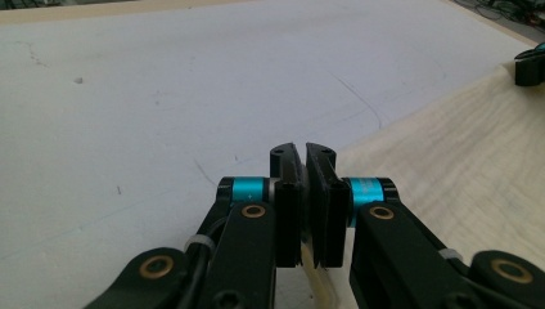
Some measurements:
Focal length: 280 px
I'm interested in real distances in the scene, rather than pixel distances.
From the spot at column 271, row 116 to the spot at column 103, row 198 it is 0.116 metres.
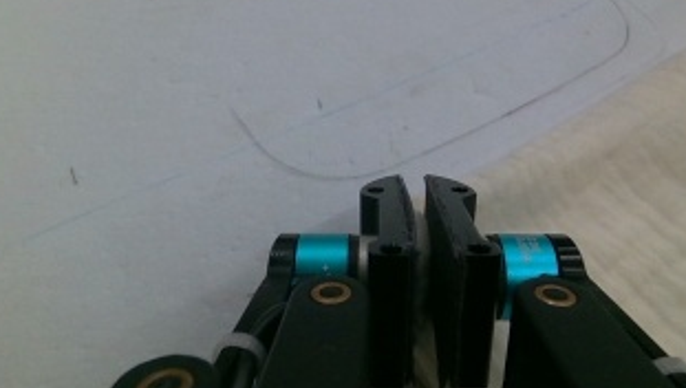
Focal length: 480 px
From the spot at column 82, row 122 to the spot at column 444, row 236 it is 0.104 metres.
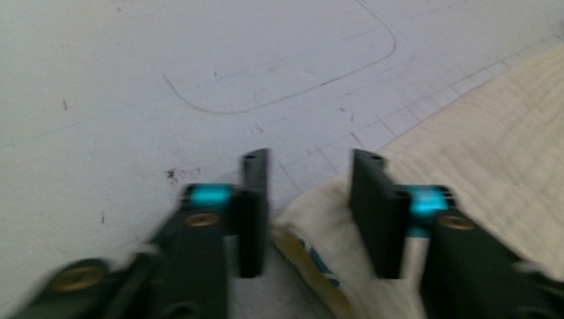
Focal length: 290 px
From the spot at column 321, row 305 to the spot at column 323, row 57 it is 0.129 metres.
